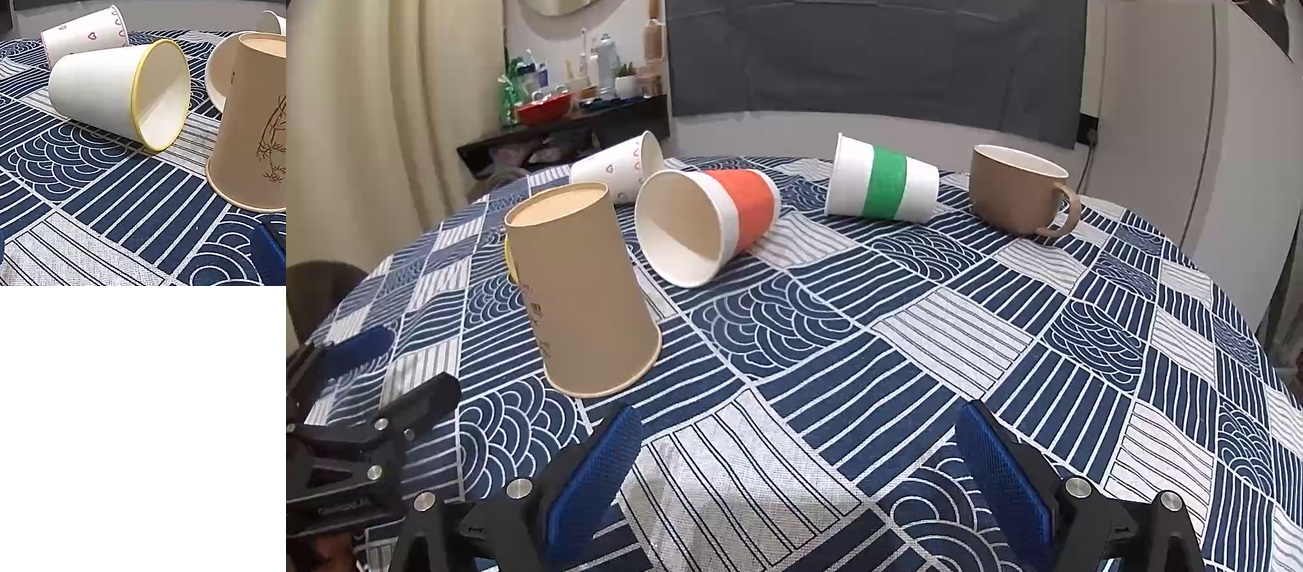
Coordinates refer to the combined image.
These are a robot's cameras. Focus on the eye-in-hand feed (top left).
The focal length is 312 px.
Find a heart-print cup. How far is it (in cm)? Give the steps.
Pixel: (84, 40)
Endpoints: (44, 47), (125, 24)
Size in the image = √((125 − 44)² + (47 − 24)²) = 84 px
Real size ≈ 9.1 cm
Depth = focal length × real size / size in the image = 312 × 9.1 / 84 = 33.8 cm
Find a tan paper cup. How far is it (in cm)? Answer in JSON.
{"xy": [268, 127], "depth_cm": 14.3}
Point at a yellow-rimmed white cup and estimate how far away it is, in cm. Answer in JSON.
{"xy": [121, 92], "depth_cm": 18.5}
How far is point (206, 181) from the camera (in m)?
0.188
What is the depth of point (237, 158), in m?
0.161
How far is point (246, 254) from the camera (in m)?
0.138
